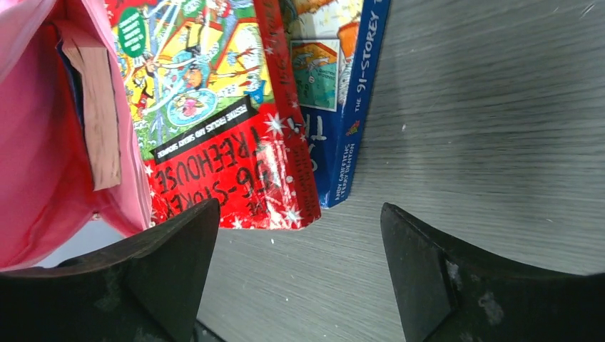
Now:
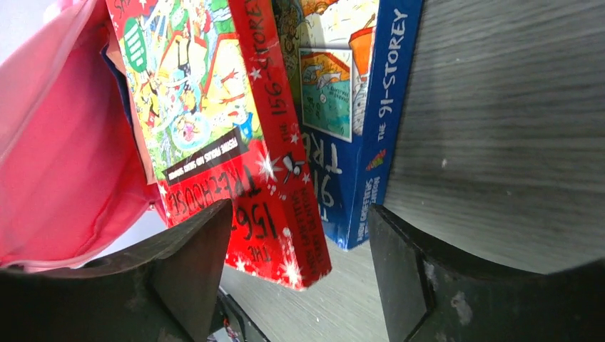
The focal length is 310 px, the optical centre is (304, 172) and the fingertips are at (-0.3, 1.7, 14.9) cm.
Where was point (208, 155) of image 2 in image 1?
[210, 126]
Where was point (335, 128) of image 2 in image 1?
[322, 102]
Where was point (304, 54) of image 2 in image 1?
[295, 45]
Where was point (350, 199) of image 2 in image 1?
[332, 160]
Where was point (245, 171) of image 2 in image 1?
[251, 133]
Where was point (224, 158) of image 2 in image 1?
[229, 125]
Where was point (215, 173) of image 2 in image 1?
[217, 141]
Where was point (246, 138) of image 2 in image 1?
[256, 103]
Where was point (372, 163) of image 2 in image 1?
[350, 130]
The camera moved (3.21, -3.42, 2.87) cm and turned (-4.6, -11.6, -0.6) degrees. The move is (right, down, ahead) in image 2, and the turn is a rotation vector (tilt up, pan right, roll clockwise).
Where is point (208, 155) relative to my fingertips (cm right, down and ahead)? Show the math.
In image 1: (210, 126)
Lens distortion: small
Corrected for the turn = (210, 126) rotated by (4.6, 11.6, 0.6) degrees = (275, 102)
Parallax in x = 275 − 208 = 67 px
Pixels from centre = 275 − 304 = -29 px
Depth = (focal length × move right − pixels from centre × move ahead) / parallax = (310 × 3.21 − (-29) × 2.87) / 67 = (995.1 − (-83.23)) / 67 = 1078.33 / 67 = 16.1 cm
Right of the camera = (x − centre x) × depth / focal length = (208 − 304) × 16.1 / 310 = -5.0 cm
Down from the camera = (y − centre y) × depth / focal length = (155 − 172) × 16.1 / 310 = -0.9 cm
Offset = (right, down, depth) − fingertips = (-5.0, -0.9, 16.1) − (-0.3, 1.7, 14.9) = (-4.7, -2.6, 1.2) cm
If I closed now, would that point be between the fingertips? no
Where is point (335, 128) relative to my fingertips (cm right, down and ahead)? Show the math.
In image 1: (322, 102)
Lens distortion: small
Corrected for the turn = (322, 102) rotated by (4.6, 11.6, 0.6) degrees = (389, 73)
Parallax in y = 73 − 128 = -55 px
Pixels from centre = 73 − 172 = -99 px
Depth = (focal length × move down − pixels from centre × move ahead) / parallax = (310 × (-3.42) − (-99) × 2.87) / (-55) = (-1060.2 − (-284.13)) / (-55) = -776.07 / (-55) = 14.1 cm
Right of the camera = (x − centre x) × depth / focal length = (335 − 304) × 14.1 / 310 = 1.4 cm
Down from the camera = (y − centre y) × depth / focal length = (128 − 172) × 14.1 / 310 = -2.0 cm
Offset = (right, down, depth) − fingertips = (1.4, -2.0, 14.1) − (-0.3, 1.7, 14.9) = (1.7, -3.7, -0.8) cm
If I closed now, would that point be between the fingertips? no
